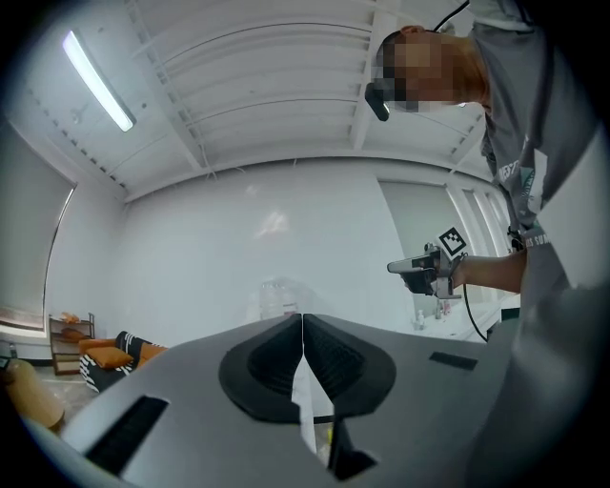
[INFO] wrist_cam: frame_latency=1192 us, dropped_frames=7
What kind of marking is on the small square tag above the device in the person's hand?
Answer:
The tag has a black-and-white blocky square marker pattern, like a fiducial code.
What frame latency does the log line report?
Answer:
The log line reports a frame latency of 1192 us.
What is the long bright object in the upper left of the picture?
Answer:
It is a tube-style ceiling light that is switched on.
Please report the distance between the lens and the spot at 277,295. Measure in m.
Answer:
0.80
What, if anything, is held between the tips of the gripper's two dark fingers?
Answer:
Nothing appears to be held, as the tips of the two fingers are closed against each other.
